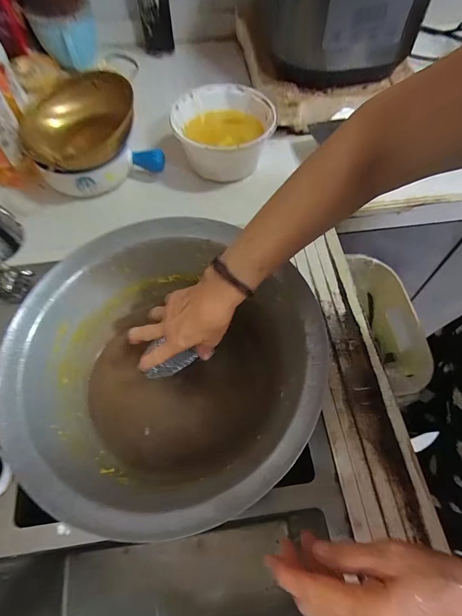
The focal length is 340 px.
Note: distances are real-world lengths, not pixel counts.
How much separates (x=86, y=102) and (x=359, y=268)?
1.793 ft

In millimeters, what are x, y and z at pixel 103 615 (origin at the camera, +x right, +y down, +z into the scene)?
(-189, 462, 444)

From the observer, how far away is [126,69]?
600mm

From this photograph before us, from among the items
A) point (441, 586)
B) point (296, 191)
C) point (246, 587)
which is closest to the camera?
point (441, 586)

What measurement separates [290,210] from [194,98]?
378 mm

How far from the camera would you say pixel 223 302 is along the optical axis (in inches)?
14.50

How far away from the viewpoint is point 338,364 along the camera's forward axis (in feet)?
1.388

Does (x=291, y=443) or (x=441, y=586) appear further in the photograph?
(x=291, y=443)

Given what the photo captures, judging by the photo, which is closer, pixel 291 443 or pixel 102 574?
pixel 291 443

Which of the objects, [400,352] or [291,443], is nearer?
[291,443]

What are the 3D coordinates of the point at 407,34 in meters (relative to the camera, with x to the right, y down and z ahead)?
(0.290, -0.434, 0.611)

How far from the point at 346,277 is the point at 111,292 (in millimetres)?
347

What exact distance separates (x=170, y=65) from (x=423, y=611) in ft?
3.280

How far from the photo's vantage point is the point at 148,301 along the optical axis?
544 mm

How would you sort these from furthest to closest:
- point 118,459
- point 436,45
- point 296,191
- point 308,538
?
point 436,45 > point 118,459 > point 296,191 > point 308,538

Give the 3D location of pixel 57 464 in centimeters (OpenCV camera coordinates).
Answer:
(-20.1, 18.7, 37.0)

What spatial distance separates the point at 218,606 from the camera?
453 mm

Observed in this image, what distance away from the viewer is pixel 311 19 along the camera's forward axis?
64.2 centimetres

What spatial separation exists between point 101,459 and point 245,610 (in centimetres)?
32.0

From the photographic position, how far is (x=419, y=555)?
206 millimetres

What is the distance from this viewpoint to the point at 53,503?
326mm

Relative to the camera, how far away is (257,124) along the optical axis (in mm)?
608

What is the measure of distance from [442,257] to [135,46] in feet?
2.832
